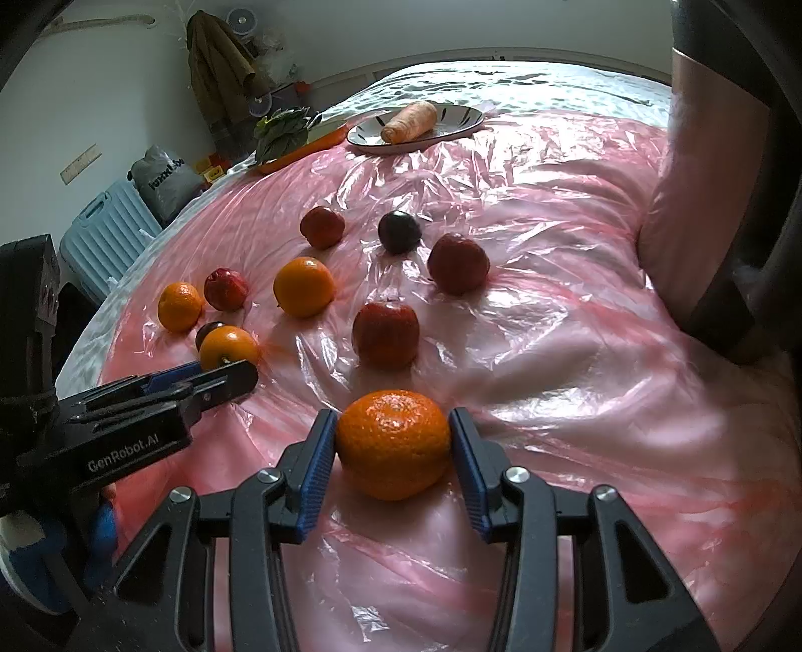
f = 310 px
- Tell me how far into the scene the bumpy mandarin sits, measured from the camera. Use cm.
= 9.7
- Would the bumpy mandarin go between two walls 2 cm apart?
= Nope.
